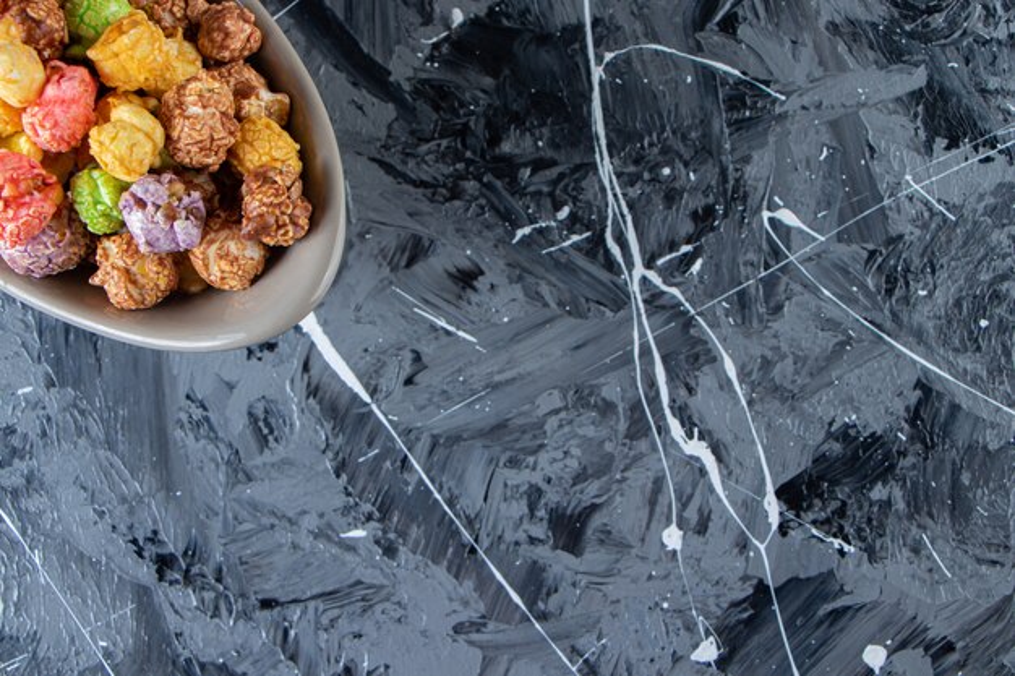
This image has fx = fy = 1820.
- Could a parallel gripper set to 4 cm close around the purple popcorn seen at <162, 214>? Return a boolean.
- True
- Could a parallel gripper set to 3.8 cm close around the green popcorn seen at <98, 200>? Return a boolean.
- True
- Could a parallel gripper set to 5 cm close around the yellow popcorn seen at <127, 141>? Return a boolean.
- True
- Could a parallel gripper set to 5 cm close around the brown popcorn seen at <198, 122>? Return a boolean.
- True
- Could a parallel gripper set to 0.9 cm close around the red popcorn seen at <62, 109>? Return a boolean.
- False
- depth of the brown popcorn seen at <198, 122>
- 587 mm
